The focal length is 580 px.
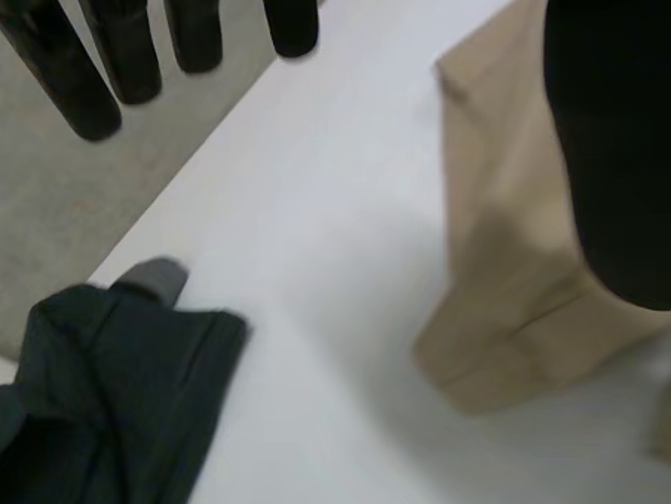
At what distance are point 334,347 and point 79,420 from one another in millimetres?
182

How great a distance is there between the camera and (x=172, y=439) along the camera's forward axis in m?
0.354

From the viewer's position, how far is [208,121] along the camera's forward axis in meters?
0.667

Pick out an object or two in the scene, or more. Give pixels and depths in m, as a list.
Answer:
- dark garment [79,472]: 0.360 m

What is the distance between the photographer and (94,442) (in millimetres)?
372

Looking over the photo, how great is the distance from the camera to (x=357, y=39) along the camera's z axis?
54.5 centimetres

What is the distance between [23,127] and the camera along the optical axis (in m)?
0.586

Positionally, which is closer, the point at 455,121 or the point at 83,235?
the point at 455,121

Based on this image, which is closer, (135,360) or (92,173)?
(135,360)

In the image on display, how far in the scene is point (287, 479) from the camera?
0.989ft

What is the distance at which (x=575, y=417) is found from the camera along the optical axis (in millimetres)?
235

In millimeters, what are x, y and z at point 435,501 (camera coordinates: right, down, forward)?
(42, 106, 248)

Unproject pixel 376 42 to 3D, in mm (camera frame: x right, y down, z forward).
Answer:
(35, -184, 515)

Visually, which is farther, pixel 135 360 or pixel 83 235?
pixel 83 235

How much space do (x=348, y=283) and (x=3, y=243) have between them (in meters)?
0.464

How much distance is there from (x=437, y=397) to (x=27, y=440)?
0.263 m

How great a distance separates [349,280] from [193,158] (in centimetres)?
37.3

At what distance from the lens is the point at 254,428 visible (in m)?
0.337
